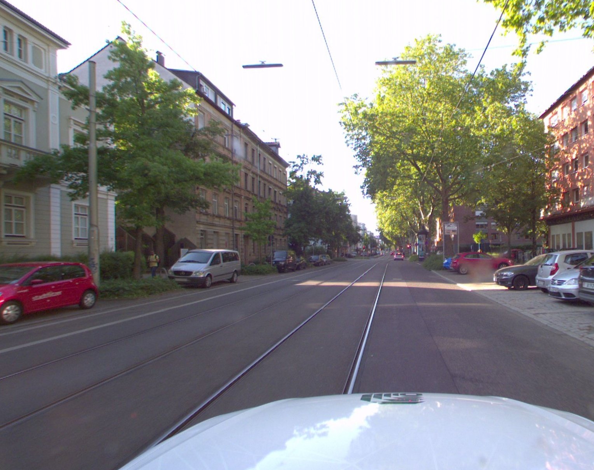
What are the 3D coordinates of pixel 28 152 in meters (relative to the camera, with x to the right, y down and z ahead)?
(-10.48, -3.24, 18.69)

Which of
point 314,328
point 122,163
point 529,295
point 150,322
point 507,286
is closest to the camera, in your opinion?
point 314,328

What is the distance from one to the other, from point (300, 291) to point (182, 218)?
68.6ft

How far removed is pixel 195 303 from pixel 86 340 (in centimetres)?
508

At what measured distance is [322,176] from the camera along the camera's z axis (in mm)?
48685

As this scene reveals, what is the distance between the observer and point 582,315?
7464mm

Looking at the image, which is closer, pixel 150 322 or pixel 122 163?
pixel 150 322

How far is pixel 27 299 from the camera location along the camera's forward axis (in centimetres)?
1168

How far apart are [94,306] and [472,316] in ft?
39.1

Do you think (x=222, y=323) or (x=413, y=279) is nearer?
(x=222, y=323)

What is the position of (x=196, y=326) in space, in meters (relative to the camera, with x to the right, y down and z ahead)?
(-1.97, 1.91, 8.59)

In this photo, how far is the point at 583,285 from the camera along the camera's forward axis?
7.29 metres

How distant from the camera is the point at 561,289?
355 inches

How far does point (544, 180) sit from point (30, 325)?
38734mm

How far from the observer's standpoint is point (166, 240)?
33954mm

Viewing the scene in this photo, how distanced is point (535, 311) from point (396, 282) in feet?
31.9

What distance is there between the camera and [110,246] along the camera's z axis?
22301 millimetres

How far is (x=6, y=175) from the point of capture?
1845 cm

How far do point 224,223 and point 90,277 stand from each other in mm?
25224

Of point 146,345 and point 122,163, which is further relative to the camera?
point 122,163

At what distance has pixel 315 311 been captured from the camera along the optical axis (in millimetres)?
9979

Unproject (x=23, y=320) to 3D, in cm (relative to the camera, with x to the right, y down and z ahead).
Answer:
(-683, 223, 1177)

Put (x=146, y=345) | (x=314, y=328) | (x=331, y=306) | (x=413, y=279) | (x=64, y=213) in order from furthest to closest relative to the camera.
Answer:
(x=64, y=213) > (x=413, y=279) > (x=331, y=306) > (x=314, y=328) > (x=146, y=345)
